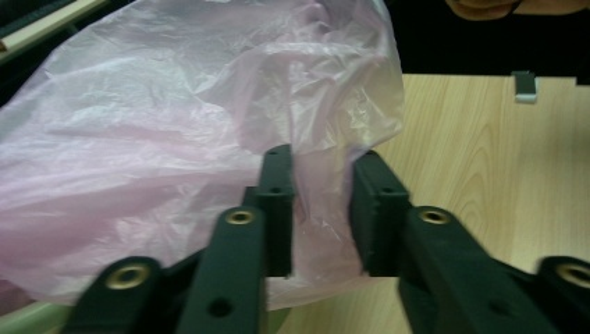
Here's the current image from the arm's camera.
closer: the spot at (280, 117) or the spot at (582, 180) - The spot at (280, 117)
closer to viewer the spot at (522, 74) vs the spot at (74, 226) - The spot at (74, 226)
distance camera to the spot at (260, 112) - 10.1 centimetres
distance camera to the spot at (555, 192) - 28.7 centimetres
the spot at (519, 163) depth value - 31.6 centimetres
